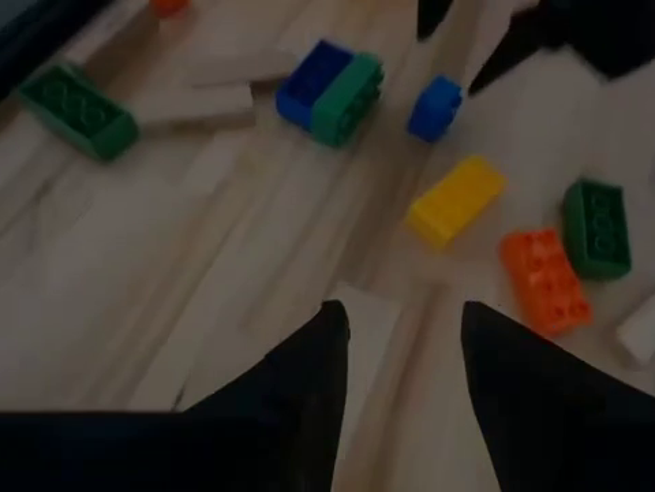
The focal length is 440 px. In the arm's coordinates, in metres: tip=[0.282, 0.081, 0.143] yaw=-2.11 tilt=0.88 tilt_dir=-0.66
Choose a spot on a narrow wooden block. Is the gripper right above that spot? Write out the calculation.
Narrow wooden block: at (268, 66)
Going straight down, the gripper lands at: (352, 421)
Error right in the picture: about -0.067 m
Error up in the picture: about 0.233 m
Picture right, in the arm's axes = (cos(yaw), sin(yaw)) = (cos(-2.11), sin(-2.11)) = (-0.513, -0.858)
Picture up, in the arm's axes = (-sin(yaw), cos(yaw)) = (0.858, -0.513)
Move = error right * picture right + error up * picture up = -0.067 * (-0.513, -0.858) + 0.233 * (0.858, -0.513) = (0.234, -0.062) m
Target = tip + move = (0.282, 0.081) + (0.234, -0.062) = (0.516, 0.019) m
Length of the move = sqrt(0.234^2 + (-0.062)^2) = 0.242 m
Lined up (within 0.02 m)? 0.242 >= 0.02, so no
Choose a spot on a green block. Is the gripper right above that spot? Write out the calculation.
Green block: at (595, 226)
Going straight down, the gripper lands at: (352, 421)
Error right in the picture: about 0.154 m
Error up in the picture: about 0.118 m
Picture right, in the arm's axes = (cos(yaw), sin(yaw)) = (cos(-2.11), sin(-2.11)) = (-0.513, -0.858)
Picture up, in the arm's axes = (-sin(yaw), cos(yaw)) = (0.858, -0.513)
Move = error right * picture right + error up * picture up = 0.154 * (-0.513, -0.858) + 0.118 * (0.858, -0.513) = (0.022, -0.193) m
Target = tip + move = (0.282, 0.081) + (0.022, -0.193) = (0.304, -0.112) m
Length of the move = sqrt(0.022^2 + (-0.193)^2) = 0.194 m
Lined up (within 0.02 m)? 0.194 >= 0.02, so no
